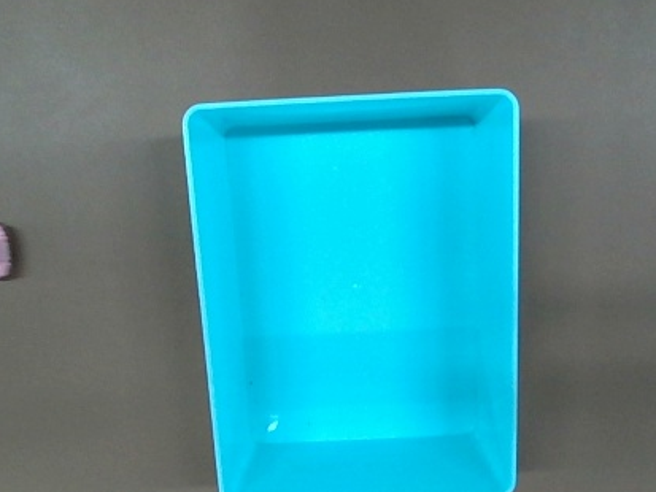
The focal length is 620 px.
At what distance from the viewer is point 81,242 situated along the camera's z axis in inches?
22.24

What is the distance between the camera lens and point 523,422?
568 millimetres

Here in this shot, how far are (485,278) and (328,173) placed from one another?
16.4cm

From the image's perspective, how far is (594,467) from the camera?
1.871ft

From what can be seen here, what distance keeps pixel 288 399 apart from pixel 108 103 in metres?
0.310

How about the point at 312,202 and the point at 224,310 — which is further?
the point at 312,202

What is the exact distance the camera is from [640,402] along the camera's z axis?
0.562 m

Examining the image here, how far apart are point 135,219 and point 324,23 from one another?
239 mm

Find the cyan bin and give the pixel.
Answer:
(200, 303)

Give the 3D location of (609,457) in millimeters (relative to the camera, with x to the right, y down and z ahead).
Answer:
(271, 204, 569)

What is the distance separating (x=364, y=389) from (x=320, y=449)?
0.070 meters

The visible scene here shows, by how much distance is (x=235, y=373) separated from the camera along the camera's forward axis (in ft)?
1.744

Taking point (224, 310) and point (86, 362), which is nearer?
point (224, 310)

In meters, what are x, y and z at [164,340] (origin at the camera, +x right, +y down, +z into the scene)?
(-0.152, 0.088, 0.572)

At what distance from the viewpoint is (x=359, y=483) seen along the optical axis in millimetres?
496

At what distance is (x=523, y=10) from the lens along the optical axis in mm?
527

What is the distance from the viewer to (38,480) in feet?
1.945

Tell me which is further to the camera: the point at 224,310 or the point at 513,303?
the point at 224,310
